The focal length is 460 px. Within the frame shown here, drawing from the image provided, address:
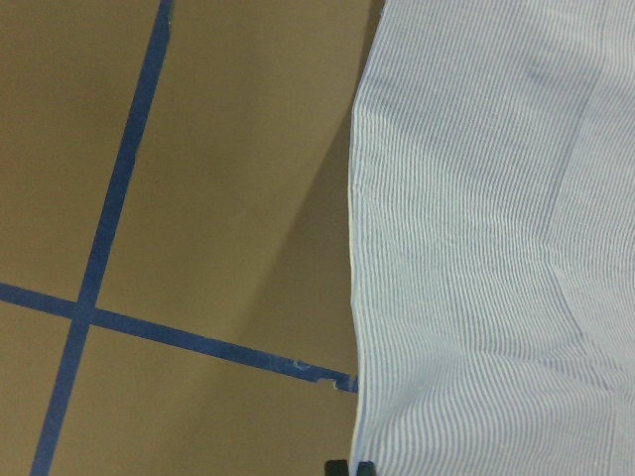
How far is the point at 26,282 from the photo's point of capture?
0.237 m

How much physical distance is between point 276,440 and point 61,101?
0.214m

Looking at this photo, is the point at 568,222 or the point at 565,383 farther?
the point at 568,222

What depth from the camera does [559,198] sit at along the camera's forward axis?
0.869ft

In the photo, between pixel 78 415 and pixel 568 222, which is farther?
pixel 568 222

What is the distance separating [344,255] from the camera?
25.7cm

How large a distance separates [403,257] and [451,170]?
5.8cm

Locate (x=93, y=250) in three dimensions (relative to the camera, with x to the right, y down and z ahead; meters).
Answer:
(-0.119, 0.005, 0.244)

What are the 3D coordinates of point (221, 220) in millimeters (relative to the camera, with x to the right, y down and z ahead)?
(-53, -11, 254)

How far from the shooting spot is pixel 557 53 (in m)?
0.257

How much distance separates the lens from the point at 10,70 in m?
0.228

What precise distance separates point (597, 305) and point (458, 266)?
0.088 metres

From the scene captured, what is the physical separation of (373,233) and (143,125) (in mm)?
135

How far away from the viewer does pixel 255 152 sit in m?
0.251

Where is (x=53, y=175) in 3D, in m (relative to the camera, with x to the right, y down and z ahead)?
(-0.137, -0.034, 0.238)

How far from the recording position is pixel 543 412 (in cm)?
23.3

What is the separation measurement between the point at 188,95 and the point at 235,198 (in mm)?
60

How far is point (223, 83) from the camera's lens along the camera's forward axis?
0.245m

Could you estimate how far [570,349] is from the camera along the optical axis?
254 mm

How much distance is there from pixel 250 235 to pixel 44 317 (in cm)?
11.5
